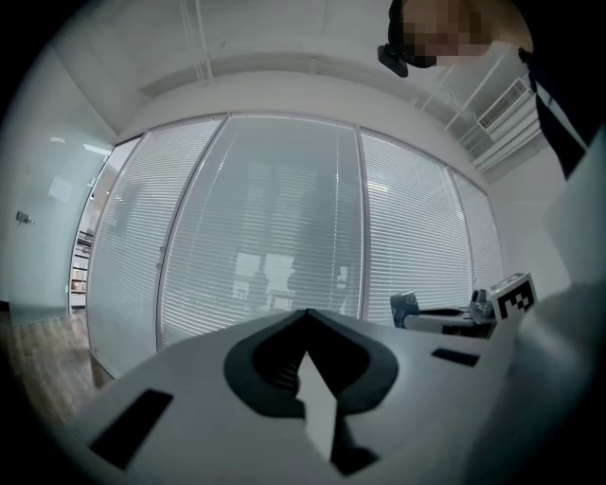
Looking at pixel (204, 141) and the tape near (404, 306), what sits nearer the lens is the tape near (404, 306).
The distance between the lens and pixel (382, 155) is 855 mm.
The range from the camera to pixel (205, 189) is 669 mm.
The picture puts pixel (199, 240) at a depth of 610 mm.
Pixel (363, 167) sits 806 mm from the camera.
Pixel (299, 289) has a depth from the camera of 620 mm.
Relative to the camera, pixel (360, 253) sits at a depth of 687 mm.
